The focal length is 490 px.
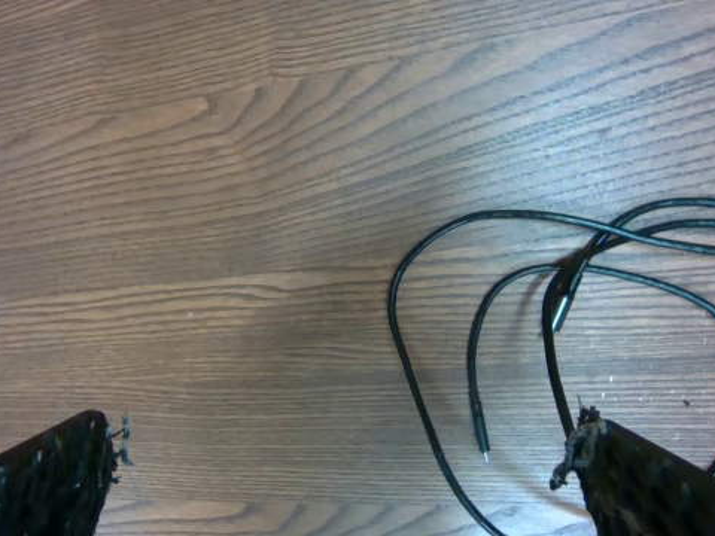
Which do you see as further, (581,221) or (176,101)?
(176,101)

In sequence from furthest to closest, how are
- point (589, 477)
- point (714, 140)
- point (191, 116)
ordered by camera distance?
point (191, 116) > point (714, 140) > point (589, 477)

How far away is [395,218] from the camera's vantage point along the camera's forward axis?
302 mm

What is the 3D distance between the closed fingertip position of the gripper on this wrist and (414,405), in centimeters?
22.5

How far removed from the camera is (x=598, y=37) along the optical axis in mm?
270

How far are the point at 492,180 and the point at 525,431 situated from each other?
15.4cm

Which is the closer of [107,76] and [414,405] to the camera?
[414,405]

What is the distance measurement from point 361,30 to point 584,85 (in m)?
0.135

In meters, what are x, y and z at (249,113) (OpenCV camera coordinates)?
(-0.071, -0.101, 0.317)

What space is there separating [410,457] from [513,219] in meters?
0.164

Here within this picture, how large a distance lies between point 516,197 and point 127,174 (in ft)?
0.863

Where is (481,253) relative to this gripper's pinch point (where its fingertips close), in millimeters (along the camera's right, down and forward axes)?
(77, -42, 198)

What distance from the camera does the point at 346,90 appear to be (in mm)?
302

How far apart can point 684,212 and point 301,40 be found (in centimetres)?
24.7

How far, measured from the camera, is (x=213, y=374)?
339mm

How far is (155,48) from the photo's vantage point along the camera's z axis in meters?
0.327

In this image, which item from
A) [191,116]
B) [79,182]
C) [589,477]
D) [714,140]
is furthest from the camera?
[79,182]

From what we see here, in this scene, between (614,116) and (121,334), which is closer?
(614,116)

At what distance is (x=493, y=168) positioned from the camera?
28.7 centimetres

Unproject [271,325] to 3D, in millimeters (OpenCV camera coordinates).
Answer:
(-58, 39, 326)

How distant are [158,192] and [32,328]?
6.09 inches

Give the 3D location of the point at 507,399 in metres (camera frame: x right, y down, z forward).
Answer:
(0.092, 0.081, 0.297)

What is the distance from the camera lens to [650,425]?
0.281m

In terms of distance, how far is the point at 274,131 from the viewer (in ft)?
1.030

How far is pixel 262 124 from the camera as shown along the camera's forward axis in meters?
0.315

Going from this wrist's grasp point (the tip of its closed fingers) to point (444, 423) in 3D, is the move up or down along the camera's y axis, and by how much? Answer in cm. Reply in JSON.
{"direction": "down", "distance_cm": 6.5}

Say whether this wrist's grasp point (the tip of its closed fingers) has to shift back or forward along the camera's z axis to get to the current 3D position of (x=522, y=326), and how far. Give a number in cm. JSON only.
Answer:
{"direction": "forward", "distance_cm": 19.7}
